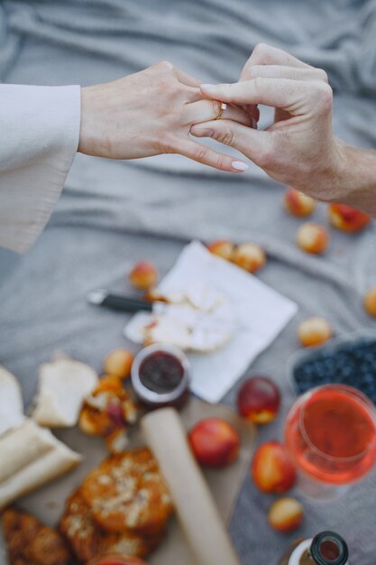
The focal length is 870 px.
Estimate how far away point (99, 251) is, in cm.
124.1
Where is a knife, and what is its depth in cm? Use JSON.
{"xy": [118, 301], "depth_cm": 117.6}
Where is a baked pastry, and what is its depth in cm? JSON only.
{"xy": [96, 536], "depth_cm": 102.6}
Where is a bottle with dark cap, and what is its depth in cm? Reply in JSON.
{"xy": [318, 551], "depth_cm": 84.8}
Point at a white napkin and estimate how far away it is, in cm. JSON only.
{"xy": [247, 311], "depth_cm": 118.2}
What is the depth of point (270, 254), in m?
1.22
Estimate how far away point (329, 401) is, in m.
1.01
